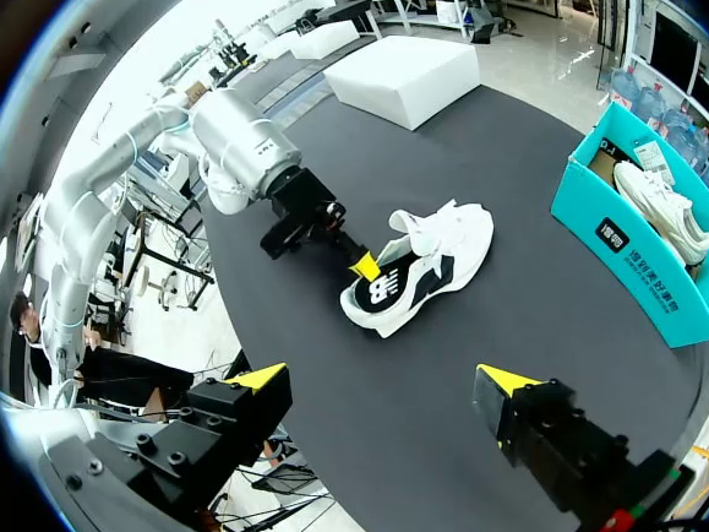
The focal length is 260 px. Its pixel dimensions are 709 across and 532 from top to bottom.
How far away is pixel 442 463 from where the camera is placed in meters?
0.310

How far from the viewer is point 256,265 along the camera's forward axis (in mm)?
638

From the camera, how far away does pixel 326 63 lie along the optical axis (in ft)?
3.484

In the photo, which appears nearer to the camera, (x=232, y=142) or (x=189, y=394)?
(x=189, y=394)

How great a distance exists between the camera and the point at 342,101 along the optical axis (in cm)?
76.6

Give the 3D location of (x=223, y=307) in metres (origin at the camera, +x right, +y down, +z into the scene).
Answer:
(-1.022, 0.304, 1.792)

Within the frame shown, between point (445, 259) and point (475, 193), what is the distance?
7.22 inches

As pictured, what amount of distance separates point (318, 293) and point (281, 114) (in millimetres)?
870

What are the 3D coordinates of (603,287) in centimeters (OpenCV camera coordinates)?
(43.0, 3.3, 29.0)

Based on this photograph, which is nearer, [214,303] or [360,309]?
[360,309]

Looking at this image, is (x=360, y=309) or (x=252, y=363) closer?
(x=360, y=309)

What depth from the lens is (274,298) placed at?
571mm

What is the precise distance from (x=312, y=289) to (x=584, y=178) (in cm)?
53.8

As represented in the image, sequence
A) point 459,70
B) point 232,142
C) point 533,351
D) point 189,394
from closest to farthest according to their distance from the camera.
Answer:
1. point 189,394
2. point 232,142
3. point 533,351
4. point 459,70

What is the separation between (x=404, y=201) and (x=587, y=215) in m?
0.360

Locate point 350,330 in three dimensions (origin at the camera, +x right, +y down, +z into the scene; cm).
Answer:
(-0.8, 11.9, 46.6)

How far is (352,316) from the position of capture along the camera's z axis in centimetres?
37.5

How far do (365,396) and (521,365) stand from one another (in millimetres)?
269

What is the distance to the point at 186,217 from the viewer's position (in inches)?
66.90

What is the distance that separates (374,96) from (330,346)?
2.024 ft

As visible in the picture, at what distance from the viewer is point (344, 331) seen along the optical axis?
47.0 centimetres

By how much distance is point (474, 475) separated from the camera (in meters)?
0.280

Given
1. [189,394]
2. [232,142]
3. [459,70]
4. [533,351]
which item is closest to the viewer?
[189,394]
